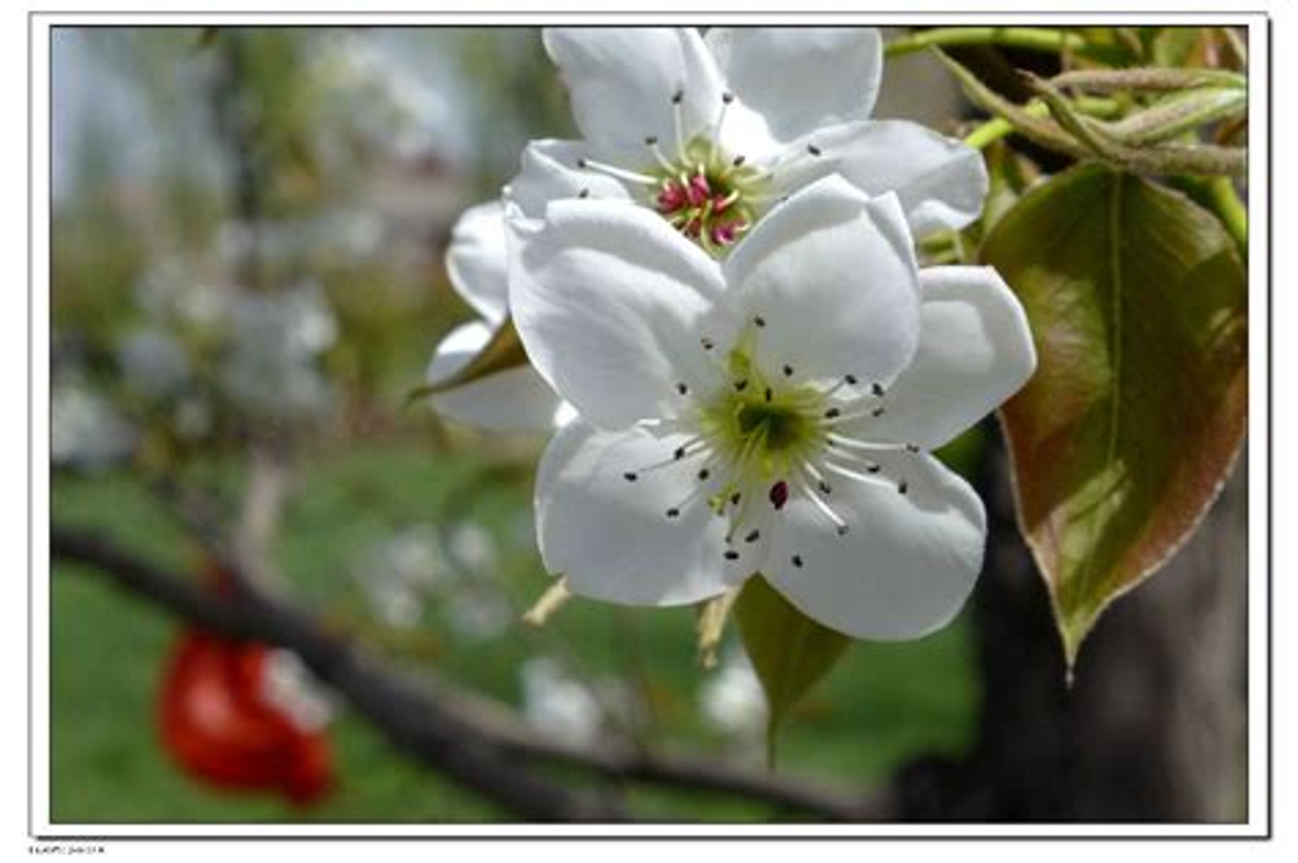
the cluster of blossoms located at x=743, y=330 - width:
47 mm.
the cluster of blossoms located at x=743, y=330 depth:
253 mm.
real distance the cluster of blossoms located at x=743, y=330 to the green leaf located at x=1121, y=379:
32 mm.
